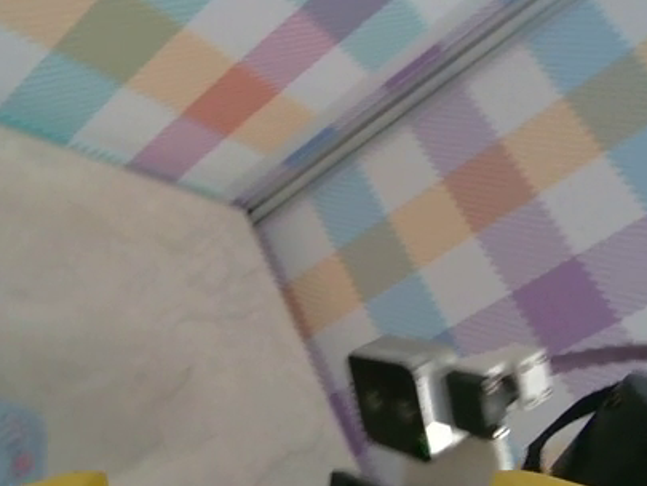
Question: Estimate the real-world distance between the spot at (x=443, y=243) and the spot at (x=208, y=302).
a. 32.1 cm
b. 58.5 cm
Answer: a

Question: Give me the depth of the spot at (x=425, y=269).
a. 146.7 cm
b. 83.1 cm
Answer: b

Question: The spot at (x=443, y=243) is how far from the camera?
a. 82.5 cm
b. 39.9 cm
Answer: a

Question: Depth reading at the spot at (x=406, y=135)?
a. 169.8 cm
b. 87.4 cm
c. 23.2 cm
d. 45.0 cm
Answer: b

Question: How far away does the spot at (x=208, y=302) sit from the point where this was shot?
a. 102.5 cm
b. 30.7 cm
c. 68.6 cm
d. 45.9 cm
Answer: c

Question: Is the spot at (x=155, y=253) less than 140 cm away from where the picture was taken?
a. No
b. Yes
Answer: b

